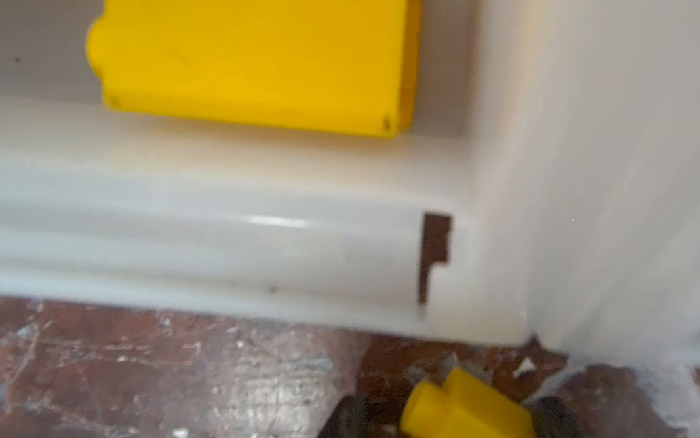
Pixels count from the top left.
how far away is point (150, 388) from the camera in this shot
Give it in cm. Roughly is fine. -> About 12 centimeters.
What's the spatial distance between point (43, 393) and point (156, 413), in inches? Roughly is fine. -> About 1 inch.
